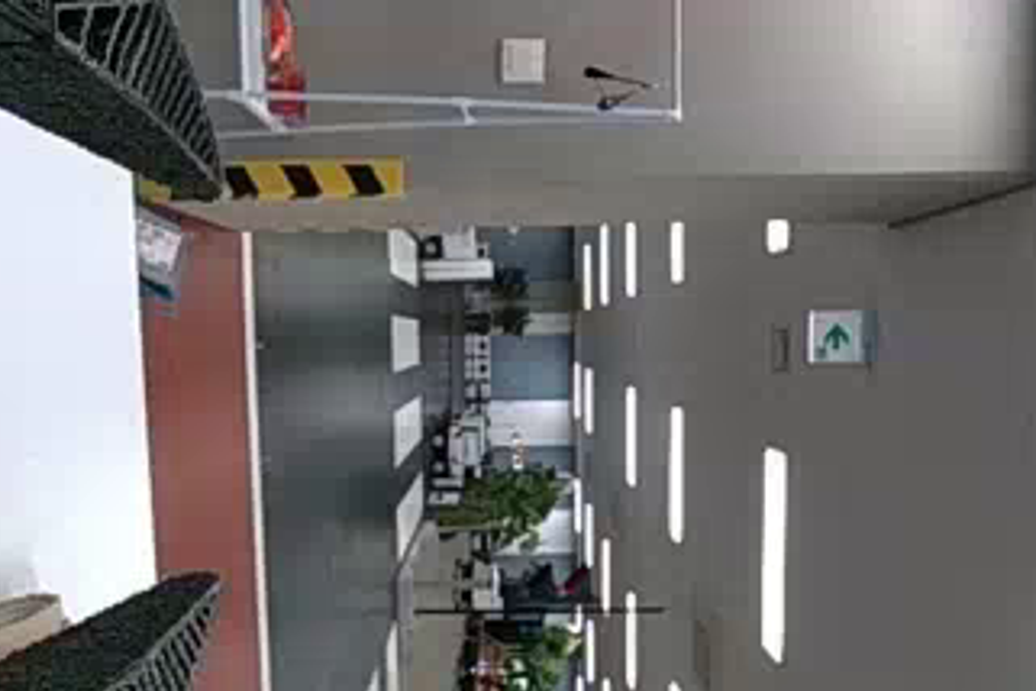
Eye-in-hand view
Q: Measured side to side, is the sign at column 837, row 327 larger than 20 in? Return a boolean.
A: false
